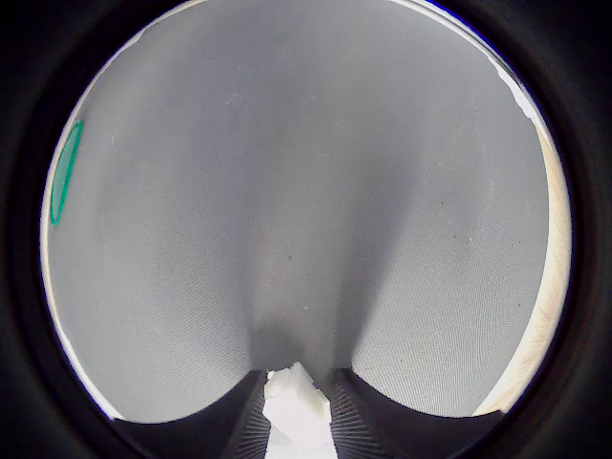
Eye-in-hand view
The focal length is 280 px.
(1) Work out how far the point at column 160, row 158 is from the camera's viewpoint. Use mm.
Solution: Roughly 74 millimeters from the viewpoint.
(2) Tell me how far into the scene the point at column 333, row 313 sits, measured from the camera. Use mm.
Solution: I'd estimate 75 millimeters.
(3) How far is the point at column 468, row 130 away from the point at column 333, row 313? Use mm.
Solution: Looks like 80 millimeters.
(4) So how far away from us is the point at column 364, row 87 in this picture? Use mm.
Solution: Approximately 72 millimeters.
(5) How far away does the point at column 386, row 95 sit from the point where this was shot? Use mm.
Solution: The point at column 386, row 95 sits about 72 millimeters away.
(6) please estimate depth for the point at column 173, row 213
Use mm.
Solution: About 75 millimeters.
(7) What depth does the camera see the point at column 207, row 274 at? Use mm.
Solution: Around 75 millimeters.
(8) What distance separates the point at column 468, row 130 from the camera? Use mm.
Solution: Estimated at 72 millimeters.
